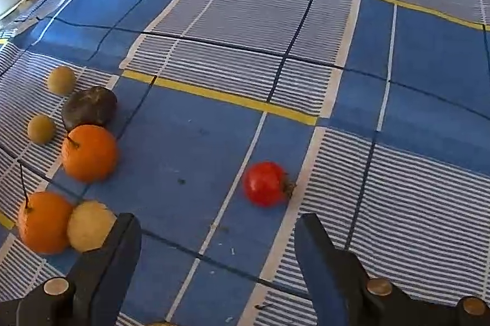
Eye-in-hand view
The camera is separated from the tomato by 0.18m.
